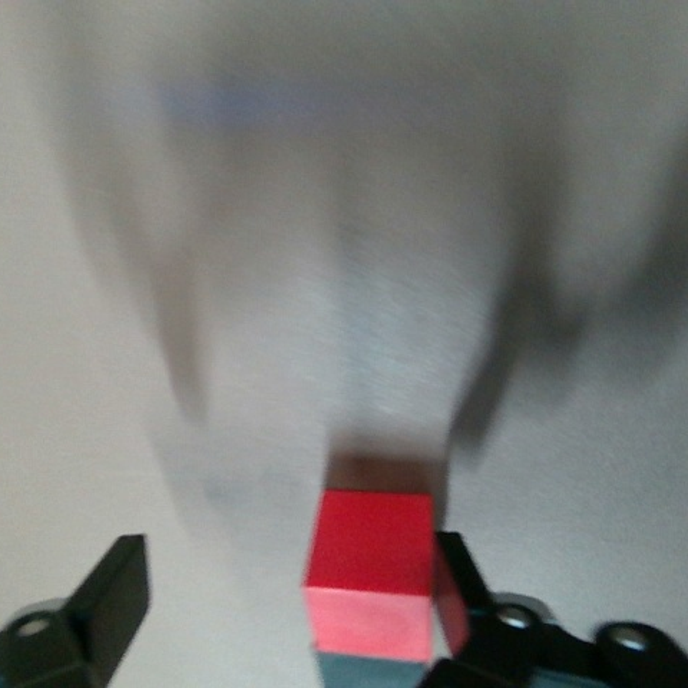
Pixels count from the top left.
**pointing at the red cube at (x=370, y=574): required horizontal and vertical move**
Needs 22 millimeters right and 0 millimeters down to point at the red cube at (x=370, y=574).

